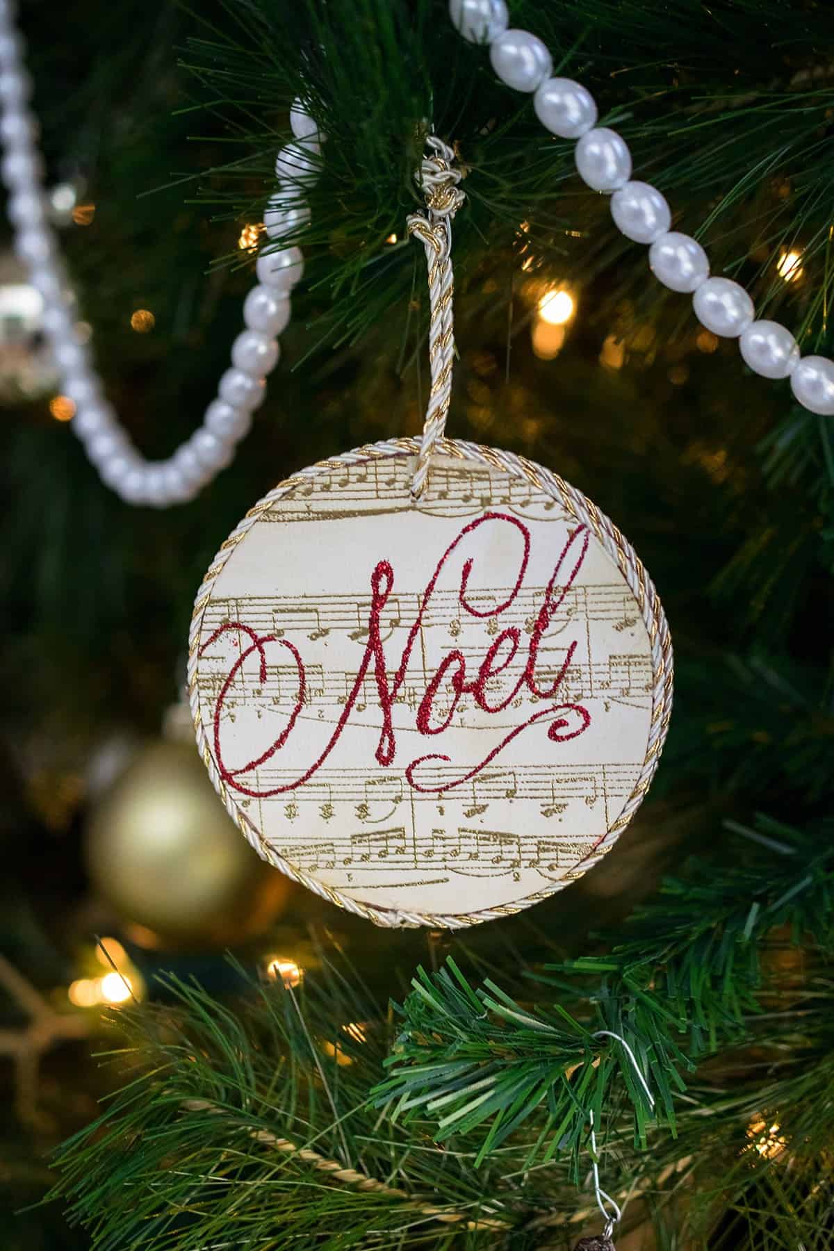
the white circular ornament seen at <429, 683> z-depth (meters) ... 0.322
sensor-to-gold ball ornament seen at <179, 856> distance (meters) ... 0.473
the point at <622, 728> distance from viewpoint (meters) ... 0.319
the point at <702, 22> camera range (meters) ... 0.310
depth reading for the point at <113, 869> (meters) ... 0.478
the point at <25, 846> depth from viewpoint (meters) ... 0.620
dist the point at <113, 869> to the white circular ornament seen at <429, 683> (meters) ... 0.189
